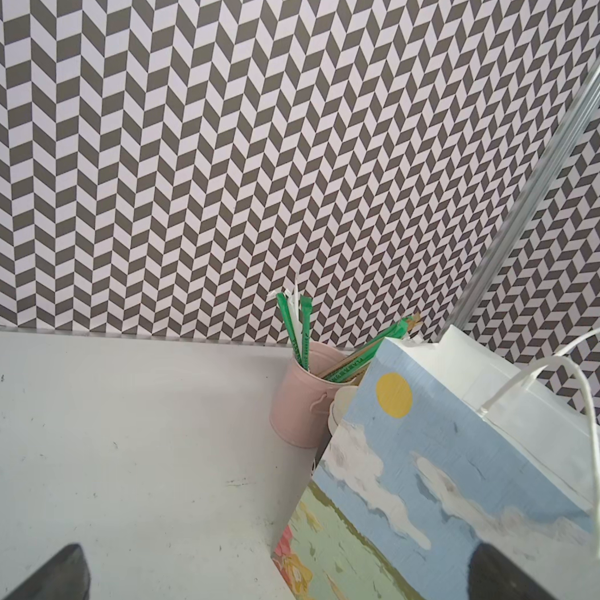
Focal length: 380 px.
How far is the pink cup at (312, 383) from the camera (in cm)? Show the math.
Physical span ≈ 15.6 cm
Endpoints: (289, 443), (327, 345)
Apparent span = √((327 − 289)² + (443 − 345)²) = 105 px
Depth = focal length × physical span ÷ apparent span = 380 × 15.6 ÷ 105 = 56.5 cm
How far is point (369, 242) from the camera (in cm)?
75.0
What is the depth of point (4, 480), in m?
0.386
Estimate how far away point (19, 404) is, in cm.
46.2
